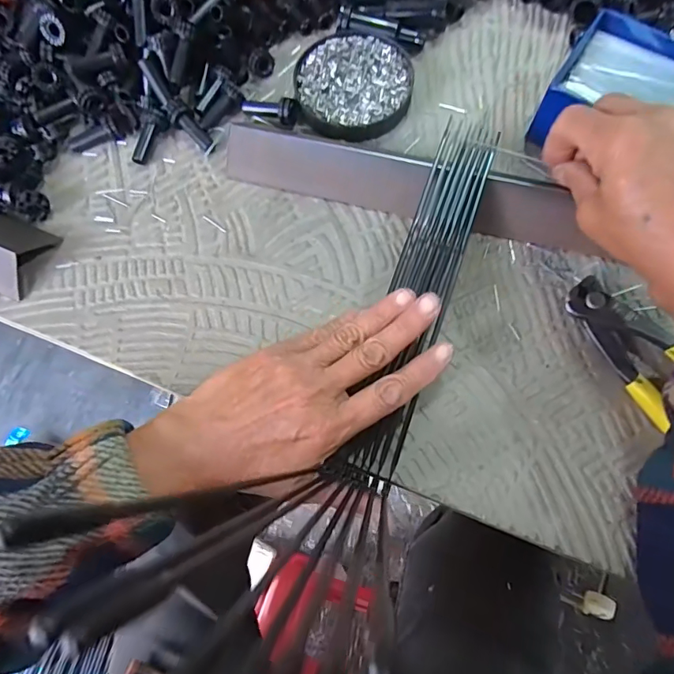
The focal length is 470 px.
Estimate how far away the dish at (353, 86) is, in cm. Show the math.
Edge pixels: (293, 83), (414, 83)
True size ≈ 8.8 cm
Apparent size = 414 - 293 = 121 px
Depth = focal length * true size / apparent size = 470 * 8.8 / 121 = 34.2 cm
